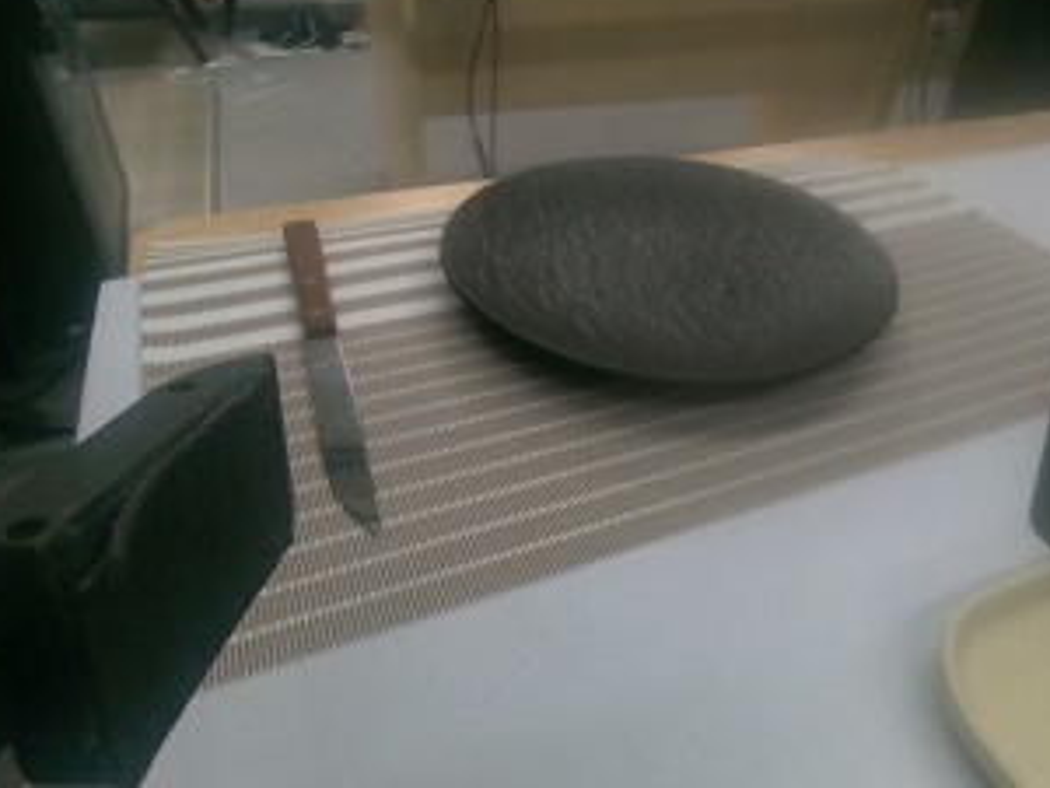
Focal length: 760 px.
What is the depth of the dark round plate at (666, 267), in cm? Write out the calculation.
Physical size ≈ 20.1 cm
Edges: (446, 269), (894, 269)
Size in the image = 894 − 446 = 448 px
Depth = focal length × physical size / size in the image = 760 × 20.1 / 448 = 34.1 cm
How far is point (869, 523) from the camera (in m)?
0.254
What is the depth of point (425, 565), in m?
0.230
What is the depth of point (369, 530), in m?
0.240
